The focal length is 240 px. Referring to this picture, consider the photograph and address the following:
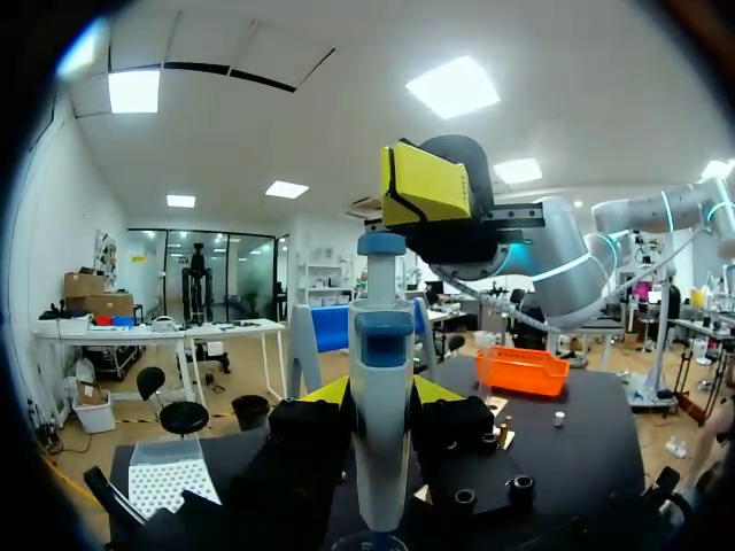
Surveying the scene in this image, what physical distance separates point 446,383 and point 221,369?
2.92 m

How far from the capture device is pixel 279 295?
587.4cm

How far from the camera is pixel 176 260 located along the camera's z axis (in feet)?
13.19

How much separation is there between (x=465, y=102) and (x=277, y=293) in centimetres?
574.0

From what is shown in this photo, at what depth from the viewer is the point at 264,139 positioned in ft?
6.92

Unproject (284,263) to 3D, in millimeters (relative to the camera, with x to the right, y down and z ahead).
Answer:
(-2470, -625, 5960)

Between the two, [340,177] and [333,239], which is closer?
[340,177]

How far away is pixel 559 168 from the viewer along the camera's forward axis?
7.686 feet

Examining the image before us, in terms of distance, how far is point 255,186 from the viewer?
330.3 cm

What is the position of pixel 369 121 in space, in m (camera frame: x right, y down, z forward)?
(-0.104, -1.626, 1.979)

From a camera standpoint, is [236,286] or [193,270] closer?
[193,270]

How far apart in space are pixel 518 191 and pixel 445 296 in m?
3.00

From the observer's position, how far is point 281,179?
3.19m

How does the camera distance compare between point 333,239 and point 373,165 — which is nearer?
point 373,165

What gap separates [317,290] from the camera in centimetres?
488.8

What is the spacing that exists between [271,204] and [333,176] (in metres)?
1.75

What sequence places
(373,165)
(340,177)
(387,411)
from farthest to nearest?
(340,177), (373,165), (387,411)

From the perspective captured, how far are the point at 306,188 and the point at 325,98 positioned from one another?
2.11 m

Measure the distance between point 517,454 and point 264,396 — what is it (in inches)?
89.07

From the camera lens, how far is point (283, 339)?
4394 mm

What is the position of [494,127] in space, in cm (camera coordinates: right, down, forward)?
(116.6, -162.8, 189.3)

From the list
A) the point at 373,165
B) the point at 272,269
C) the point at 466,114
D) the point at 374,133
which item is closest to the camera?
the point at 466,114

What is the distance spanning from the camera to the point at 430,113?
1.82 meters
